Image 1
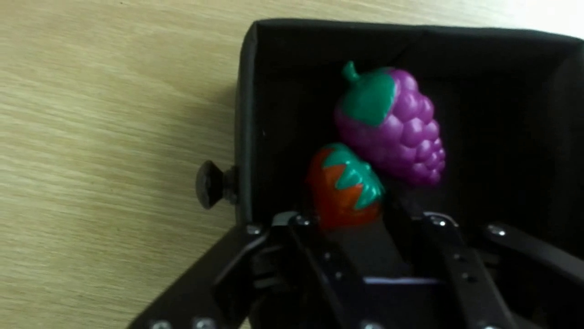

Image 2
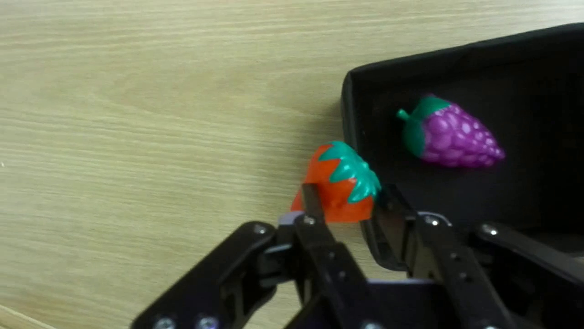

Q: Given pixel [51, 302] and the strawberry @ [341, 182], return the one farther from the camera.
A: pixel [51, 302]
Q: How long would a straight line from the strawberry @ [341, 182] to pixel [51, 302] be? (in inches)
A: 13.6
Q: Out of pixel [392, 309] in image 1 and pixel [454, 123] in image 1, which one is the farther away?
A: pixel [454, 123] in image 1
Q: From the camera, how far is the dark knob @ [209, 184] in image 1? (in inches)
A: 6.2
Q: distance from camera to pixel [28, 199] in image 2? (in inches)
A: 13.4
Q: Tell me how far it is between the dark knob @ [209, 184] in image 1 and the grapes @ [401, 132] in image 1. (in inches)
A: 3.7
